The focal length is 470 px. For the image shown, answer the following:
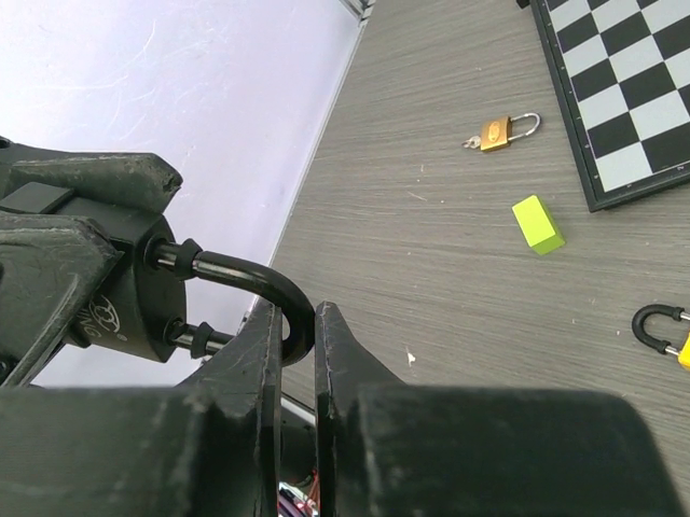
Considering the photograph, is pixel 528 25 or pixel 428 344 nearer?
pixel 428 344

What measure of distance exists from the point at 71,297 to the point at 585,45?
1.759ft

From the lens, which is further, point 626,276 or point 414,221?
point 414,221

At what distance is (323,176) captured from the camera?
29.37 inches

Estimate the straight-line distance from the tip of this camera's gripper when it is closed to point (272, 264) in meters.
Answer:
0.612

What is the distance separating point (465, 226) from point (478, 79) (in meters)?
0.206

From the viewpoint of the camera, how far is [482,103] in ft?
1.896

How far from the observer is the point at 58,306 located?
0.123 metres

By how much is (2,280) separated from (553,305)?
1.372ft

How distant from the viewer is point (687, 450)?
33.3cm

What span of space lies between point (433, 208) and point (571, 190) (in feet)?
0.504

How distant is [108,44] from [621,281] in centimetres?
68.2

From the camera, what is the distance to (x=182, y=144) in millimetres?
710

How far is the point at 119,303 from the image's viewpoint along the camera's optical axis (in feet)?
0.478

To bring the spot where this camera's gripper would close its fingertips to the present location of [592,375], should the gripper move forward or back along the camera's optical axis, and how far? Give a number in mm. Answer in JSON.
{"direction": "forward", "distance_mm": 239}

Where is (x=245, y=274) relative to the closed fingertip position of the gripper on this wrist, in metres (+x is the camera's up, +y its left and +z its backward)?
(0.013, 0.015, 0.014)

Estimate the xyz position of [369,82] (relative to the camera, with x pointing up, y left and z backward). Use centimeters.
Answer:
(28.6, -3.8, -76.1)

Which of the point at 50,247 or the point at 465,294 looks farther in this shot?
the point at 465,294

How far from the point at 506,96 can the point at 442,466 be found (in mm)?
591

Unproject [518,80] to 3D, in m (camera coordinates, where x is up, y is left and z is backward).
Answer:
(0.207, -0.199, -0.555)

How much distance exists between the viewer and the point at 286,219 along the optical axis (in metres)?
0.816

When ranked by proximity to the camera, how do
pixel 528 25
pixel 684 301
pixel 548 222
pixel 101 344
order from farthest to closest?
1. pixel 528 25
2. pixel 548 222
3. pixel 684 301
4. pixel 101 344

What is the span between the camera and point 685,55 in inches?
16.43

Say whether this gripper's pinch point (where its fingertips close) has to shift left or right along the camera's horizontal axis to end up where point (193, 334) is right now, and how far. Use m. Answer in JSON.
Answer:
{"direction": "left", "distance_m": 0.042}

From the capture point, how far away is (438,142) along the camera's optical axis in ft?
1.979

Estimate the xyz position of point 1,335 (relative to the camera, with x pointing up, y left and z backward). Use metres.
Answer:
(-0.024, 0.106, -0.135)

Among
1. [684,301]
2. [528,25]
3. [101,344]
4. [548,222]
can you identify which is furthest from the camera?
[528,25]
